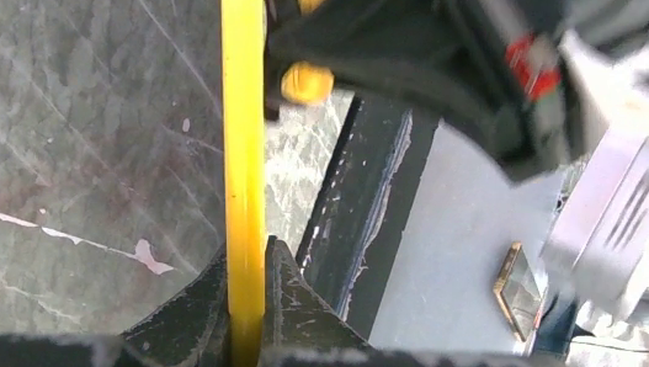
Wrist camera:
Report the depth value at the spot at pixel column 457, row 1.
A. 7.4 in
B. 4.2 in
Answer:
A. 7.4 in
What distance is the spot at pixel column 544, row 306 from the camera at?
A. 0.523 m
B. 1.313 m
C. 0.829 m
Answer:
C. 0.829 m
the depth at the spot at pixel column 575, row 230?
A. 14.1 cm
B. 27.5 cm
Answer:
A. 14.1 cm
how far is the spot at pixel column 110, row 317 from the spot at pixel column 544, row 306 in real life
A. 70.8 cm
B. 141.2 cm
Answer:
A. 70.8 cm
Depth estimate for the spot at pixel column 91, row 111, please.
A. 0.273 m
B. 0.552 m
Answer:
A. 0.273 m
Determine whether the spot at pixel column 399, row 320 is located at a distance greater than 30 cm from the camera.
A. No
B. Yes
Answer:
B. Yes
